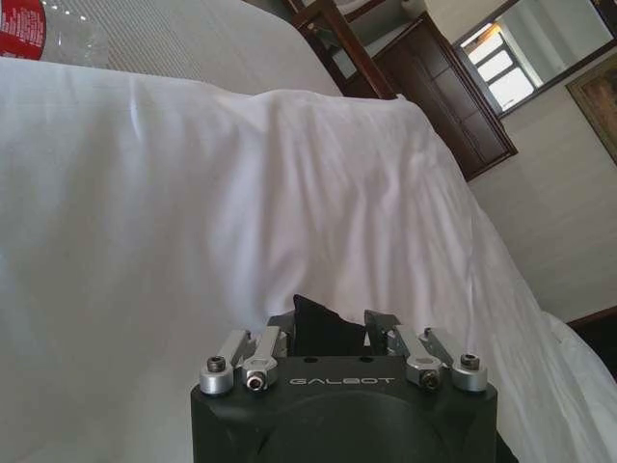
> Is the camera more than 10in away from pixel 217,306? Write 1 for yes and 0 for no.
0
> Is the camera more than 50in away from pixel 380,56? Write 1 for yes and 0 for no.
1
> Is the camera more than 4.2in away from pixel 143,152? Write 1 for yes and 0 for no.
1
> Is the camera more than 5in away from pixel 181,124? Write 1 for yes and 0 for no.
1
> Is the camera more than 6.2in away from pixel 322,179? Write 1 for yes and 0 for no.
1
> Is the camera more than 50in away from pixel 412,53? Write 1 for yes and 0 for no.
1
